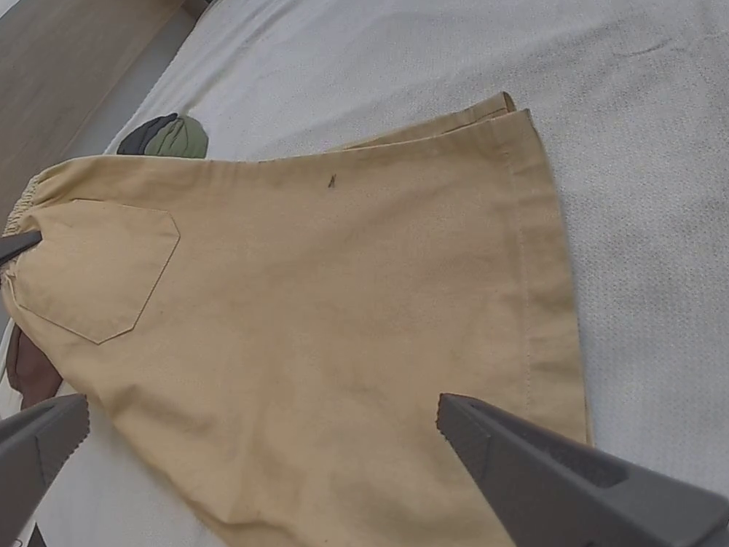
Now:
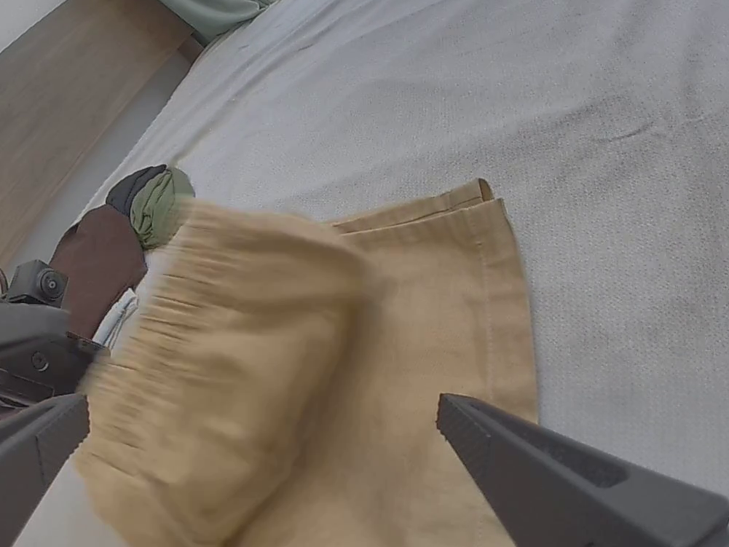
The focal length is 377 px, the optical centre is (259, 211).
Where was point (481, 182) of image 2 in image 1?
[505, 95]
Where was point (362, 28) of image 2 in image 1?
out of view
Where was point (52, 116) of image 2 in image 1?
[59, 77]
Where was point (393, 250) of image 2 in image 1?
[416, 163]
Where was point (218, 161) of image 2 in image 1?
[230, 104]
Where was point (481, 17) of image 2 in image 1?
out of view
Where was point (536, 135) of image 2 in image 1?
[556, 53]
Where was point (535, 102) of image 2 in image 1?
[554, 24]
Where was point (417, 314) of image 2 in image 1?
[446, 224]
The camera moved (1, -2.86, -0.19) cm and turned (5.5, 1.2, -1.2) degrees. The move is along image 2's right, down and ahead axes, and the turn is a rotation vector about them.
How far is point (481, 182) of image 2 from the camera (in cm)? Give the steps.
Match in image 1: (505, 95)
Lens distortion: too large to triangulate
Depth by eye ≈ 20.1 cm
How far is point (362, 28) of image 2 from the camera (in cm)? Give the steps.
Match in image 1: out of view, so can't triangulate
Depth by eye ≈ 50.7 cm
